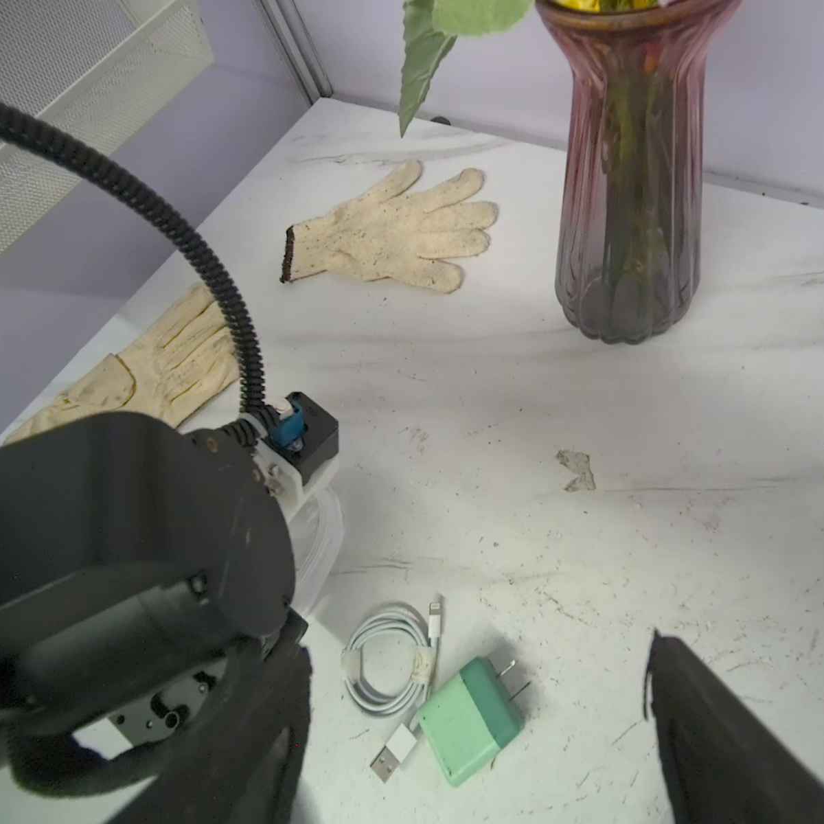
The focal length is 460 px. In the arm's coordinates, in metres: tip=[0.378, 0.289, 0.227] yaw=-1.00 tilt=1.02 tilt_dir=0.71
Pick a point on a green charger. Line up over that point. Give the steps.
Green charger: pixel (470, 722)
Spot straight below the gripper: (551, 689)
Error right in the image ≈ -0.042 m
Error up in the image ≈ -0.016 m
Image right, in the arm's axes = (cos(yaw), sin(yaw)) = (cos(-1.00), sin(-1.00)) = (0.540, -0.841)
Image up, in the arm's axes = (-sin(yaw), cos(yaw)) = (0.841, 0.540)
Move = error right × image right + error up × image up = -0.042 × (0.540, -0.841) + (-0.016) × (0.841, 0.540) = (-0.036, 0.027) m
New position = tip + move = (0.378, 0.289) + (-0.036, 0.027) = (0.342, 0.316) m
Length of the move = √((-0.036)² + 0.027²) = 0.045 m
Already lined up (within 0.02 m)? 0.045 ≥ 0.02, so no
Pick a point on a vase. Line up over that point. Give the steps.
Vase: pixel (630, 218)
Spot straight below the gripper: (551, 689)
Error right in the image ≈ 0.072 m
Error up in the image ≈ 0.223 m
Image right, in the arm's axes = (cos(yaw), sin(yaw)) = (cos(-1.00), sin(-1.00)) = (0.540, -0.841)
Image up, in the arm's axes = (-sin(yaw), cos(yaw)) = (0.841, 0.540)
Move = error right × image right + error up × image up = 0.072 × (0.540, -0.841) + 0.223 × (0.841, 0.540) = (0.226, 0.060) m
New position = tip + move = (0.378, 0.289) + (0.226, 0.060) = (0.604, 0.349) m
Length of the move = √(0.226² + 0.060²) = 0.234 m
Already lined up (within 0.02 m)? 0.234 ≥ 0.02, so no
